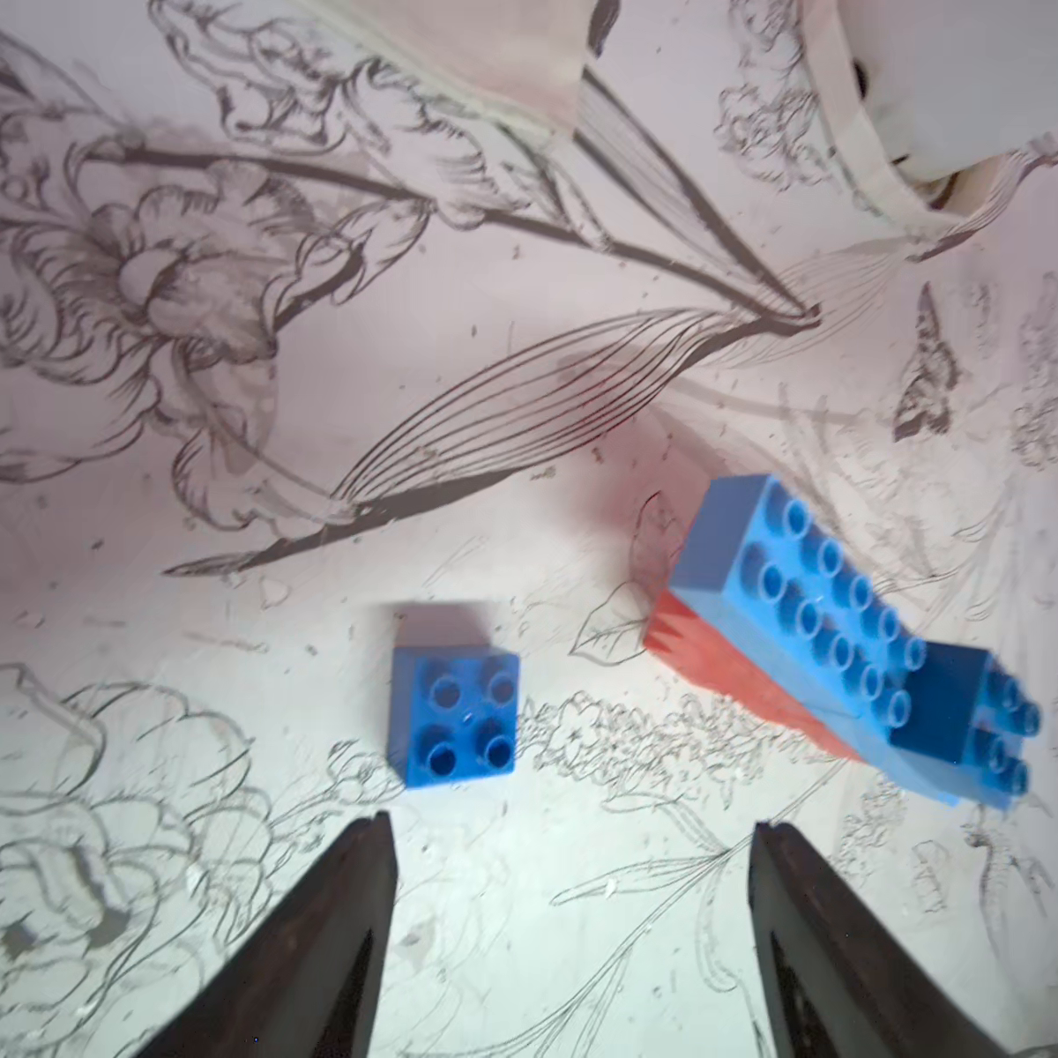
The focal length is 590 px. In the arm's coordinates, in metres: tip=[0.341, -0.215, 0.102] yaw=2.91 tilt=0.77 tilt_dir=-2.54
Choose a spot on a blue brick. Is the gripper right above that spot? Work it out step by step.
Blue brick: pixel (455, 685)
Going straight down, the gripper lands at: (430, 745)
Error right in the picture ≈ 0.007 m
Error up in the picture ≈ 0.014 m
Picture right, in the arm's axes = (cos(yaw), sin(yaw)) = (cos(2.91), sin(2.91)) = (-0.973, 0.230)
Picture up, in the arm's axes = (-sin(yaw), cos(yaw)) = (-0.230, -0.973)
Move = error right * picture right + error up * picture up = 0.007 * (-0.973, 0.230) + 0.014 * (-0.230, -0.973) = (-0.010, -0.012) m
Goal = tip + move = (0.341, -0.215) + (-0.010, -0.012) = (0.331, -0.227) m
Length of the move = sqrt((-0.010)^2 + (-0.012)^2) = 0.016 m
Lined up (within 0.02 m)? 0.016 < 0.02, so yes
